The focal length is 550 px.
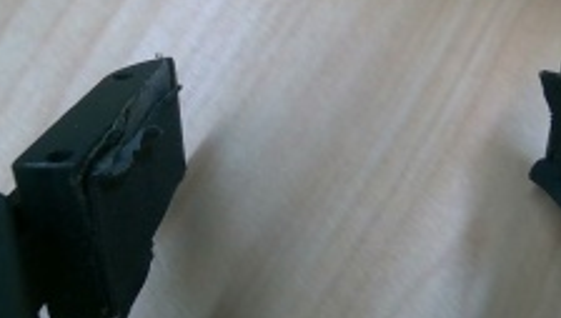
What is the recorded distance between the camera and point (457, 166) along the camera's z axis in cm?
10.3

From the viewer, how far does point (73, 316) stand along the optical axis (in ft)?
0.245

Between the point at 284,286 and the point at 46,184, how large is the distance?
0.150 feet

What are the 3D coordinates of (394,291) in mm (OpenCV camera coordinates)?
(20, 23, 96)

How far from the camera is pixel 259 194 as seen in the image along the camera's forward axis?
104 mm

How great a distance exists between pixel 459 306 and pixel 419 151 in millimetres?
29

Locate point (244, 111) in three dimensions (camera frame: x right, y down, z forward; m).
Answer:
(-0.007, -0.010, 0.110)

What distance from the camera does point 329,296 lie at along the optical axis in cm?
9.7

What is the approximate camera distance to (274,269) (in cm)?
9.9

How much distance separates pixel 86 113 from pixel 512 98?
8.0 cm

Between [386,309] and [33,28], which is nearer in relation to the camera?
[386,309]

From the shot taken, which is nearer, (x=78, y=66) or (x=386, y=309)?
(x=386, y=309)

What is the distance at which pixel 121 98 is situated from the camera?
0.081 m

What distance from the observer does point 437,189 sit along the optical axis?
4.00 inches

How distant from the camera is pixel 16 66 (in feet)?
0.384

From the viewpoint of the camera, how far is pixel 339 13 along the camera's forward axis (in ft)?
0.381

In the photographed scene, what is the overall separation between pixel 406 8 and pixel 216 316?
0.074 meters

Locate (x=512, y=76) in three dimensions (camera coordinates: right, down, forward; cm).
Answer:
(4.8, -1.7, 10.8)

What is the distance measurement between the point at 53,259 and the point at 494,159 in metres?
0.077
